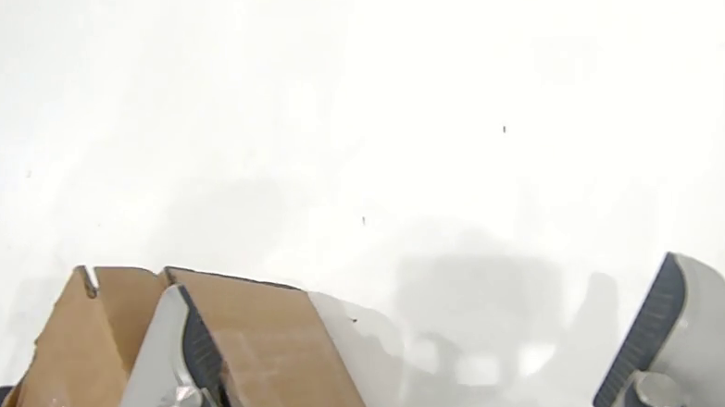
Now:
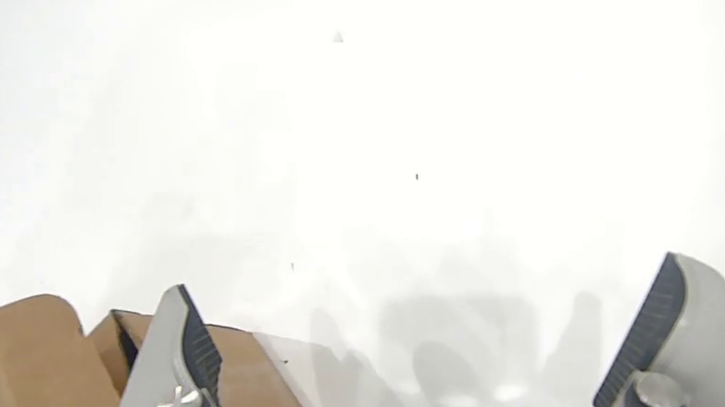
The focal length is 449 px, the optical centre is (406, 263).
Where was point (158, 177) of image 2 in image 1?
[218, 116]
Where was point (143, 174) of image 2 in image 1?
[203, 112]
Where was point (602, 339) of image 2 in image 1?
hidden
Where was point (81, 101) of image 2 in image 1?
[136, 32]
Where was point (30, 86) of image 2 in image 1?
[81, 16]
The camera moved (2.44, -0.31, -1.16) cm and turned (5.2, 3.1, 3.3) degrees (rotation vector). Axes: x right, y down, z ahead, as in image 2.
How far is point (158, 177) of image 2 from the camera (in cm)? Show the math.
Match in image 1: (218, 116)
Lens distortion: too large to triangulate
Depth: about 26.1 cm
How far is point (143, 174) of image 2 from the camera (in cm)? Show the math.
Match in image 1: (203, 112)
Lens distortion: too large to triangulate
Depth: about 26.4 cm
